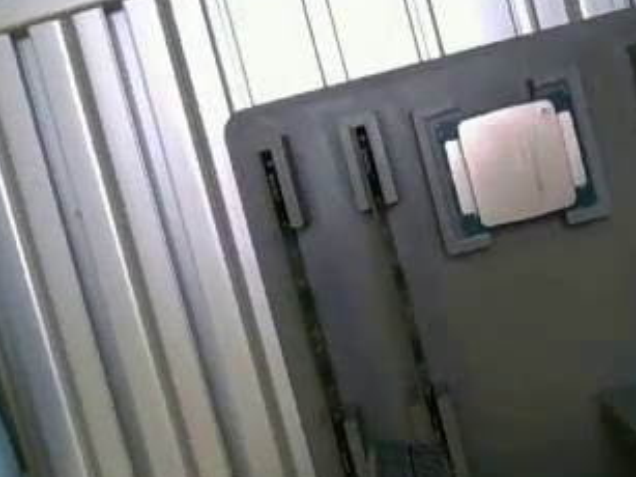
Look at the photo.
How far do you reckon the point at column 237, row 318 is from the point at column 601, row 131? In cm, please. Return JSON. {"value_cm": 16.4}
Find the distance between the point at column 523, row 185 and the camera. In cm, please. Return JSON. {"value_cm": 30.4}
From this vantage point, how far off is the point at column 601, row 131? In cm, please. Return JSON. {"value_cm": 31.4}
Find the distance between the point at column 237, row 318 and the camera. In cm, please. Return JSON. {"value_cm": 33.7}
